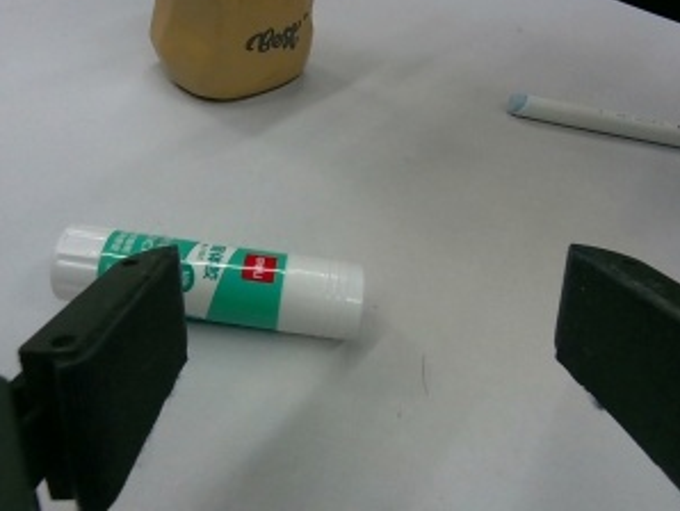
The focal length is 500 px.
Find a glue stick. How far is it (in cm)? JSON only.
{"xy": [249, 288], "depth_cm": 15.3}
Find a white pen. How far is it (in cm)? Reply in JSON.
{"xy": [548, 110], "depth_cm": 28.6}
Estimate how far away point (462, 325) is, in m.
0.183
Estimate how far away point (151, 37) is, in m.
0.251
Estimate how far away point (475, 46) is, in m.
0.351
